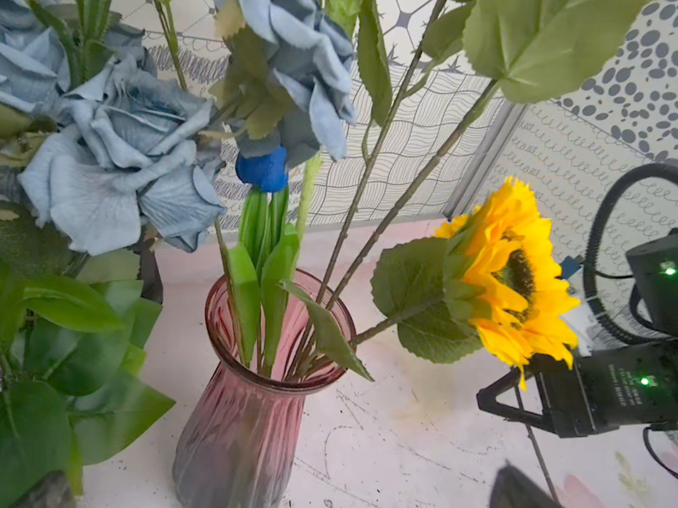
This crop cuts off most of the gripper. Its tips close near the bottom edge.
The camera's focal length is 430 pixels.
Query: By how much should the gripper move forward to bring its tips level with the sunflower at (508,247)? (Unit: inches)
Result: 3.8 inches
Query: Is the pink vase less than 5 inches away from the gripper tips or not?
Result: no
Query: Tell me the horizontal and vertical moves to align the end effector with the sunflower at (508,247). (Unit: inches)
Result: right: 3.7 inches, up: 0.4 inches
